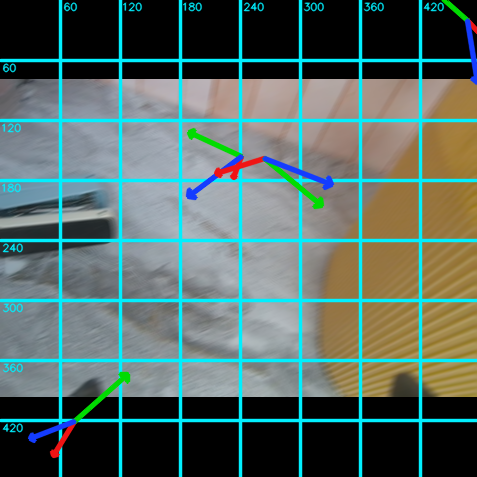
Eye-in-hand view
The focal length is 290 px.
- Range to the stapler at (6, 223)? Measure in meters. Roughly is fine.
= 0.25
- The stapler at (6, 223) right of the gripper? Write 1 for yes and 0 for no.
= 0
